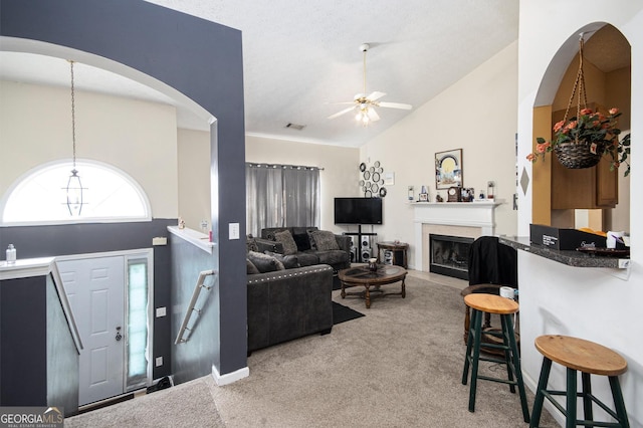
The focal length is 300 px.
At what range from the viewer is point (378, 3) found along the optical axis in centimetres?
329

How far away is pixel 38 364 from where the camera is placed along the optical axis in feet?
5.17

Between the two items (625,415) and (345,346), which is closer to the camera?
(625,415)

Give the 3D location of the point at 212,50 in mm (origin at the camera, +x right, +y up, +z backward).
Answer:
(-844, 1264, -2295)

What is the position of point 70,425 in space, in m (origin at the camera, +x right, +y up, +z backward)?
(-1.56, -1.31, -1.84)

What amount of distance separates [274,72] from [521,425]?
4470mm

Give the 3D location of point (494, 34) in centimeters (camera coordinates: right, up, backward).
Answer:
(250, 259, -428)

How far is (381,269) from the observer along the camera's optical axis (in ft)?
14.9

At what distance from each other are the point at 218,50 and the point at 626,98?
413 cm

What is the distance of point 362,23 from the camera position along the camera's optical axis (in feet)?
11.7

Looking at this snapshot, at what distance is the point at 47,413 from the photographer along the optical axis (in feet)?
5.17

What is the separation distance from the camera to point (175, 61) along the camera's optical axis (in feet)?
6.97

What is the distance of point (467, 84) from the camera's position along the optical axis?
17.2ft

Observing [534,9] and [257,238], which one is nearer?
[534,9]

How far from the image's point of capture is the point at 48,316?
1.64 meters

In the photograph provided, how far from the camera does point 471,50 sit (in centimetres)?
459

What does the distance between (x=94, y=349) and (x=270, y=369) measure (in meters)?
3.14

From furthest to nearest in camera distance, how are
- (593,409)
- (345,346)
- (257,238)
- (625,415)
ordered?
1. (257,238)
2. (345,346)
3. (593,409)
4. (625,415)

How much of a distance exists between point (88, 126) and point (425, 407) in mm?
4965

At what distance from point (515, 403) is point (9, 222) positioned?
17.8 ft

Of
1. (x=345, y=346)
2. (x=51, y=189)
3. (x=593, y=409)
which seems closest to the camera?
(x=593, y=409)

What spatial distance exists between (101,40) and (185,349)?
3.24 metres

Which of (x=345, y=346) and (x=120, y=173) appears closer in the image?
(x=345, y=346)
